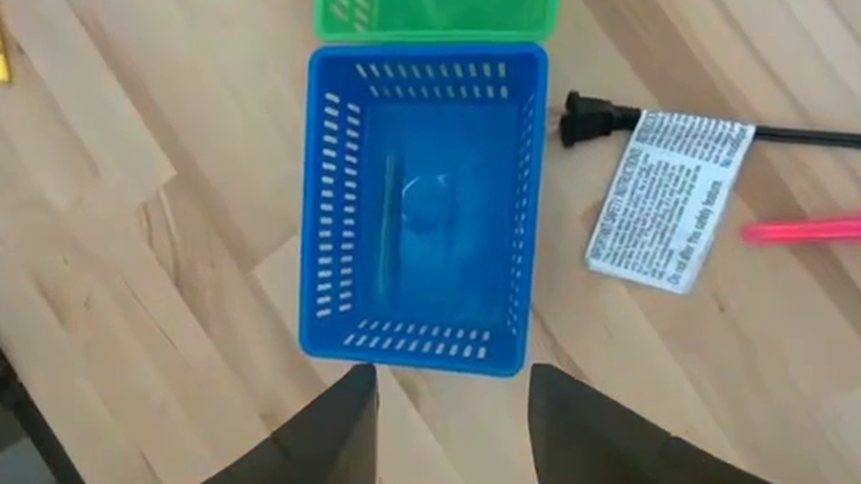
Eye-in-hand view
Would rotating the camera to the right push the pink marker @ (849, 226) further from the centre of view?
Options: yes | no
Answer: no
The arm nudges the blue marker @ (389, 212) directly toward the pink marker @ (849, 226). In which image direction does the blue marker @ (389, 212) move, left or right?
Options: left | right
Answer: right
